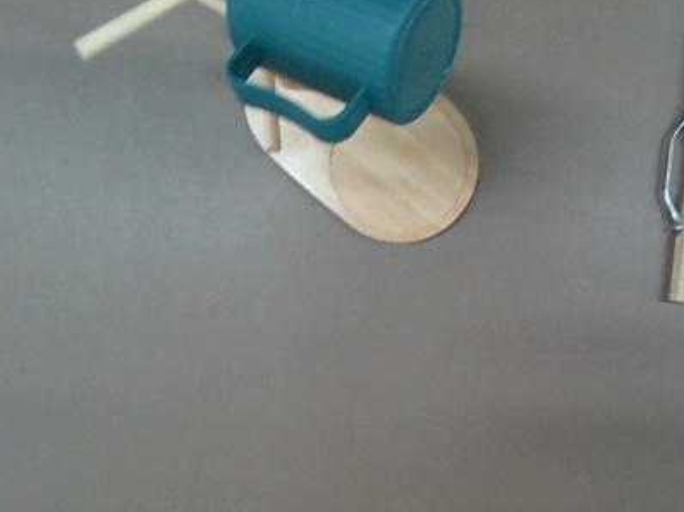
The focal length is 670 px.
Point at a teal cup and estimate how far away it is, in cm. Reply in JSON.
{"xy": [341, 12], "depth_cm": 31.4}
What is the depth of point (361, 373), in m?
0.614
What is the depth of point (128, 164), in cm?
57.6
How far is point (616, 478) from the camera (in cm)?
64.4
